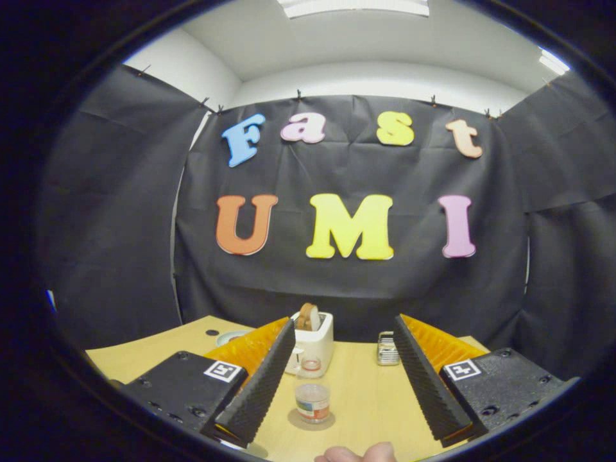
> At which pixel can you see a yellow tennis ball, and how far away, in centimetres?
I'd need a view that shows the yellow tennis ball, and this one doesn't.
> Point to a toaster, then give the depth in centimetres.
x=315, y=343, 42 cm
